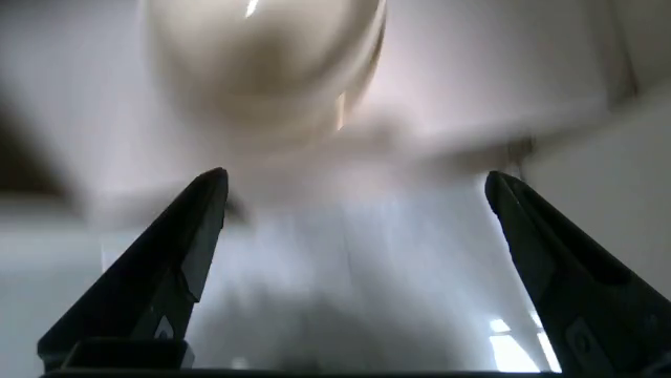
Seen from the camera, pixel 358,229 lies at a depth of 675 millimetres.
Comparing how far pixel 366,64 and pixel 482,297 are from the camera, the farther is pixel 482,297.
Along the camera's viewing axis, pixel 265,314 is 696 millimetres out.
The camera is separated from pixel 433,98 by 258 millimetres.
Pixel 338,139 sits 272 millimetres from the camera.
